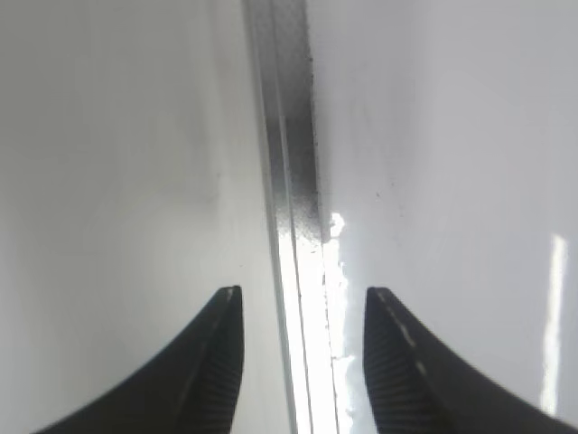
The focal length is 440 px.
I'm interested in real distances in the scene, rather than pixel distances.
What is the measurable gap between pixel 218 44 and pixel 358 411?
163 mm

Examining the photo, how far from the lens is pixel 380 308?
10.3 centimetres

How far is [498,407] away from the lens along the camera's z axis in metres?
0.068

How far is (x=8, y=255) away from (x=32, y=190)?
0.027 m

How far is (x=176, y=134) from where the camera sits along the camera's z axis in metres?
0.158

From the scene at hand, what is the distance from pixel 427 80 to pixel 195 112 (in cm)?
8.4

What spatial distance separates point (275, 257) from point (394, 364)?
3.49 inches

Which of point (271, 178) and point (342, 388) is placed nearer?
point (271, 178)

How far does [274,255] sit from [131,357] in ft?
0.233

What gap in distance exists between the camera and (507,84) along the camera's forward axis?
164 millimetres

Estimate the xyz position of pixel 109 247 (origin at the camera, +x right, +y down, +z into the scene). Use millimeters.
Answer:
(-67, 17, 166)

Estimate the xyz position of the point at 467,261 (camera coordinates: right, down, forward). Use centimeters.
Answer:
(7.3, 2.4, 18.3)

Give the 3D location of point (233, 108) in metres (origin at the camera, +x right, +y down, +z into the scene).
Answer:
(-0.020, -0.033, 0.157)

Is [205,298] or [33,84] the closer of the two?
[33,84]

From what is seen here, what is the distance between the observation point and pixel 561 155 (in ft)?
0.574

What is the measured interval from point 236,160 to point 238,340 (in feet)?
0.239

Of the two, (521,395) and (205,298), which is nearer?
(205,298)

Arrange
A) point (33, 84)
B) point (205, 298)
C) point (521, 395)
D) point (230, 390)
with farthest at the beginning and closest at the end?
point (521, 395)
point (205, 298)
point (33, 84)
point (230, 390)

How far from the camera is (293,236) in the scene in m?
0.173

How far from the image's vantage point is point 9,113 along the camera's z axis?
150mm

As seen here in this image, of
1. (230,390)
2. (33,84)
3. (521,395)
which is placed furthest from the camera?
(521,395)

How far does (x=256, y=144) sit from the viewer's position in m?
0.161

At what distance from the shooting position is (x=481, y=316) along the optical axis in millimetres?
191
